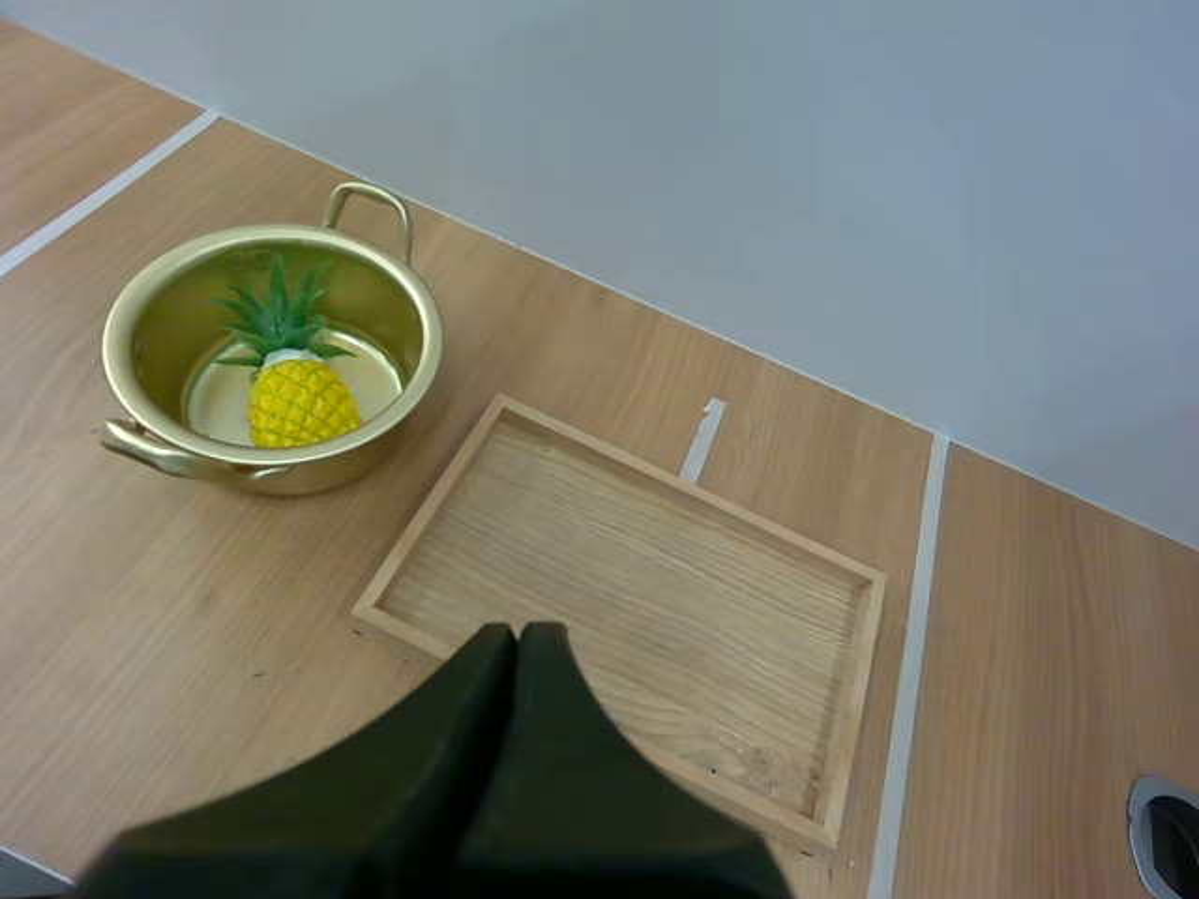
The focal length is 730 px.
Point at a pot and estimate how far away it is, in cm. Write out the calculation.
Location: (184, 401)
Endpoints: (219, 232), (315, 492)
Span in the image = √((315 - 219)² + (492 - 232)²) = 277 px
Actual span ≈ 15.7 cm
Depth = focal length · actual span / span in the image = 730 · 15.7 / 277 = 41.4 cm
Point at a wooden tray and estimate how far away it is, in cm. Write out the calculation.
Location: (722, 632)
Endpoints: (423, 503), (859, 721)
Span in the image = √((859 - 423)² + (721 - 503)²) = 487 px
Actual span ≈ 26.0 cm
Depth = focal length · actual span / span in the image = 730 · 26.0 / 487 = 39.0 cm
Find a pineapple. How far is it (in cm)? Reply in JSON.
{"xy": [302, 403], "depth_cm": 37.5}
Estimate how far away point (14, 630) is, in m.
0.34
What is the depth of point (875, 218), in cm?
42.1
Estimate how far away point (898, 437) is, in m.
0.52
